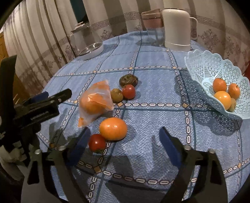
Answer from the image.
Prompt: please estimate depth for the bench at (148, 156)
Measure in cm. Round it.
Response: ~12 centimeters

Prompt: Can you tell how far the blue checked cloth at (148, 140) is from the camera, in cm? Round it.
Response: ~13 centimeters

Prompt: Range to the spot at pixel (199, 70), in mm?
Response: ~181 millimeters

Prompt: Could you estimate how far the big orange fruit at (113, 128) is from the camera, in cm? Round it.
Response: ~13 centimeters

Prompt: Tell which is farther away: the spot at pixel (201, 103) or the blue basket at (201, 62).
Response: the blue basket at (201, 62)

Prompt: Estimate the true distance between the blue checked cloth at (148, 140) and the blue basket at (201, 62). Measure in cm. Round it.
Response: ~24 centimeters

